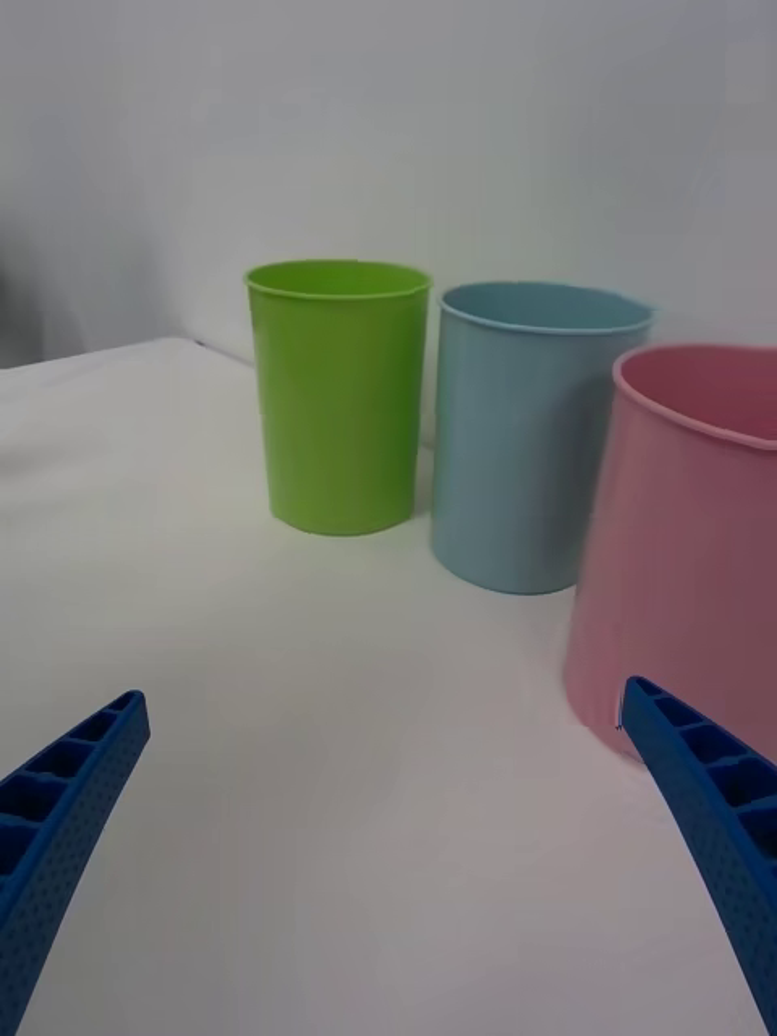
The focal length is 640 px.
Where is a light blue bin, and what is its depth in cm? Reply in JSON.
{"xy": [525, 400], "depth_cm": 44.2}
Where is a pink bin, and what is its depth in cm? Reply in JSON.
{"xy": [680, 559], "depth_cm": 31.5}
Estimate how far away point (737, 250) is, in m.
0.475
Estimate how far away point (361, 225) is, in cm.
74.3
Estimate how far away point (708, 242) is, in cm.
48.8
